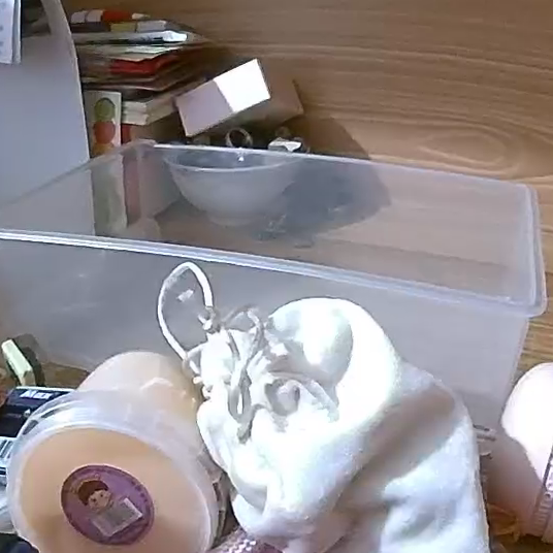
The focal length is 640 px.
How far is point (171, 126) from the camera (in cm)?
44.6
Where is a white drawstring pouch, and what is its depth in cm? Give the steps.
Position in the image: (349, 458)
Edge pixels: (250, 535), (409, 364)
Apparent size = √((409 − 250)² + (535 − 364)²) = 233 px
True size ≈ 5.6 cm
Distance from the camera = focal length × true size ÷ apparent size = 640 × 5.6 ÷ 233 = 15.4 cm
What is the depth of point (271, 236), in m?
0.403
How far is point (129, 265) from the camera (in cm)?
25.4
